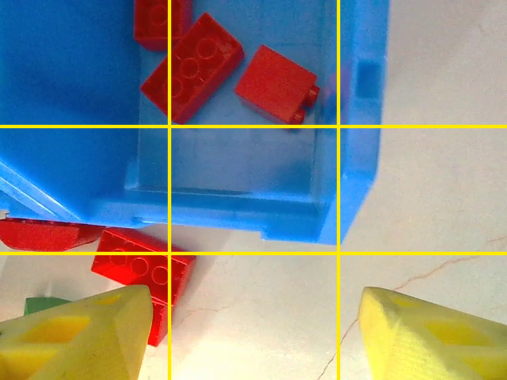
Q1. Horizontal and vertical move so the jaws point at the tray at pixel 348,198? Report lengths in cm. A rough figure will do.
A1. right: 3 cm, up: 2 cm

